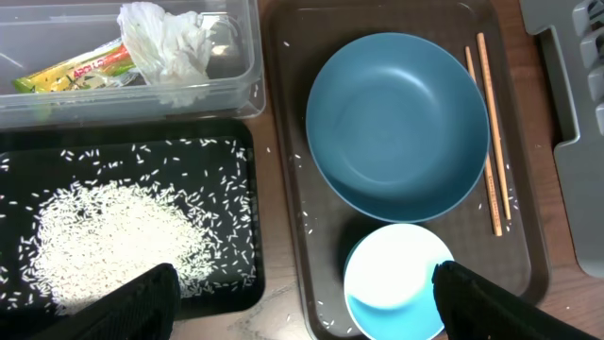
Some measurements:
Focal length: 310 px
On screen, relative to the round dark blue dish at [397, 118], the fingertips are lower.
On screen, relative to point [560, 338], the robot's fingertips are higher.
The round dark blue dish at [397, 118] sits 0.306 m from the gripper's fingertips.
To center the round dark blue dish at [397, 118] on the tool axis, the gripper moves 0.111 m right and 0.033 m down.
